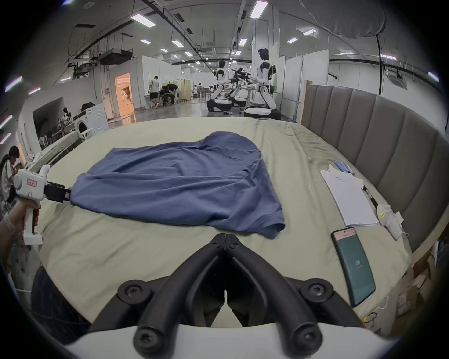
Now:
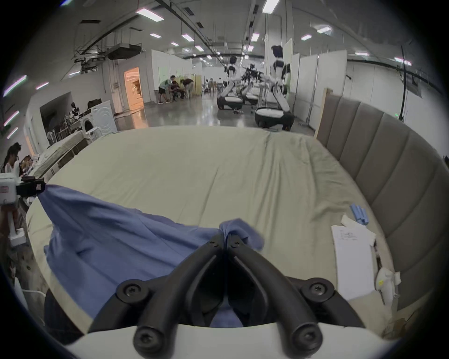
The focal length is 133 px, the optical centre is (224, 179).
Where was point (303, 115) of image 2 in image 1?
[290, 114]
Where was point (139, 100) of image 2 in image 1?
[129, 106]
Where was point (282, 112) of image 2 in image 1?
[269, 110]
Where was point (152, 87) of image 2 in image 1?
[142, 93]
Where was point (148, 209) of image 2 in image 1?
[159, 164]
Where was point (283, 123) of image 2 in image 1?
[271, 117]
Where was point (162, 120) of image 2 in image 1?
hidden
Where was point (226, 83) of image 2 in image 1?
[215, 87]
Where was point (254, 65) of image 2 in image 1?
[242, 68]
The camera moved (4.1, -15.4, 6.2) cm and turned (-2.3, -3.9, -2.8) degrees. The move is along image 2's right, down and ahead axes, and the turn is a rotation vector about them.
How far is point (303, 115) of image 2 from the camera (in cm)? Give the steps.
Same point in image 1: (290, 114)
Lens distortion: too large to triangulate
Estimated depth: about 274.9 cm
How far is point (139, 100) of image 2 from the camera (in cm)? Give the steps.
Same point in image 1: (129, 106)
Lens distortion: too large to triangulate
Estimated depth: about 587.7 cm
